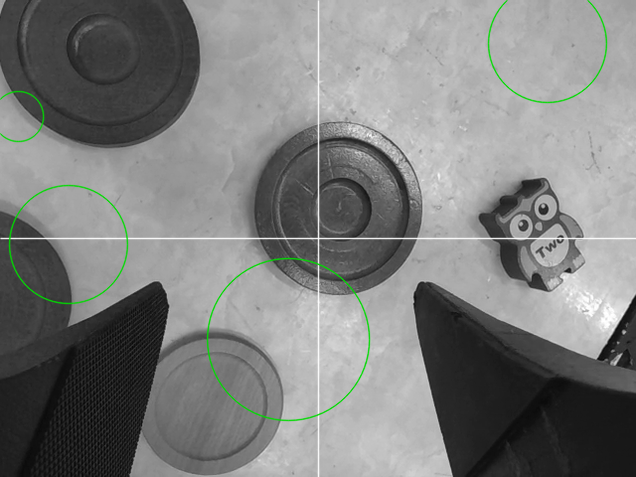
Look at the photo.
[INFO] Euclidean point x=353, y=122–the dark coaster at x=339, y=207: 0.054 meters
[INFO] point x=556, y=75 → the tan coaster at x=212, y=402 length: 0.331 meters
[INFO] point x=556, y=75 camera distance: 0.320 meters
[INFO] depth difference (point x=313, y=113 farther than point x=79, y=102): 0.042 meters
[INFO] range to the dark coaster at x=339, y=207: 0.279 meters
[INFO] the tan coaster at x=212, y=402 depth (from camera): 0.266 meters
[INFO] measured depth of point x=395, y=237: 0.286 meters
